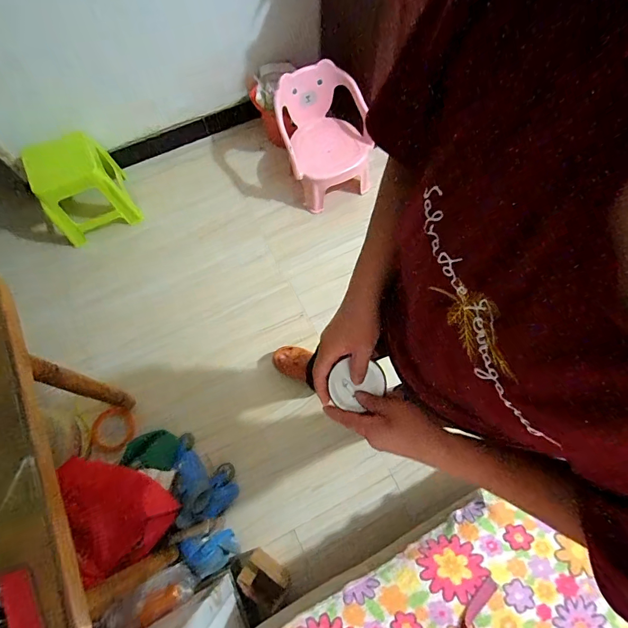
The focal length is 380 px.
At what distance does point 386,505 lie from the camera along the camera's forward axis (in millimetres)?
1226

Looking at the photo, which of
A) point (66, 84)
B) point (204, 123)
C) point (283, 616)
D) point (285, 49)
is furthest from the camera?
point (204, 123)

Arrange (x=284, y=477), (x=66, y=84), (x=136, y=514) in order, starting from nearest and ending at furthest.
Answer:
(x=136, y=514), (x=284, y=477), (x=66, y=84)

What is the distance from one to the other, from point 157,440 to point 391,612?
829 mm

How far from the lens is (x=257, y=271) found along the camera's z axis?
152.2 centimetres

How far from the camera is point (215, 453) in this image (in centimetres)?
125.5

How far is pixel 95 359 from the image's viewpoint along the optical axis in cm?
131.1

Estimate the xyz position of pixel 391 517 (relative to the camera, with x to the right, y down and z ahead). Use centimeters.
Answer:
(24.6, 64.6, 120.8)

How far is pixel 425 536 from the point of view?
2.807ft

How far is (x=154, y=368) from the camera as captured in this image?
1.345 meters

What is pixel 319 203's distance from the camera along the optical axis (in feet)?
5.135

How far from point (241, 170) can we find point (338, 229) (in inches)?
20.76

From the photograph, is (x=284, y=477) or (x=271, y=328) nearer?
(x=284, y=477)

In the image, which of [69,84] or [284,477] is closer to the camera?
[284,477]

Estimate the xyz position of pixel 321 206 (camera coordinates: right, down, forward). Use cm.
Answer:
(3.2, -44.6, 157.7)

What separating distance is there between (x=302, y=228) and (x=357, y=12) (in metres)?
0.728

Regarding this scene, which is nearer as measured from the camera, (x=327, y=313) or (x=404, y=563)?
(x=404, y=563)

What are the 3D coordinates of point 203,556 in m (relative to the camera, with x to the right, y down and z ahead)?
(-0.314, 0.691, 1.084)

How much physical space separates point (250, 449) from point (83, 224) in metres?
1.109

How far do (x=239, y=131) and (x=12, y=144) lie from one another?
0.885 metres

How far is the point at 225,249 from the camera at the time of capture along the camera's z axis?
1566 mm

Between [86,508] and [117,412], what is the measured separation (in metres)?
0.339

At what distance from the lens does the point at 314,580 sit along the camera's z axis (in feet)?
3.648
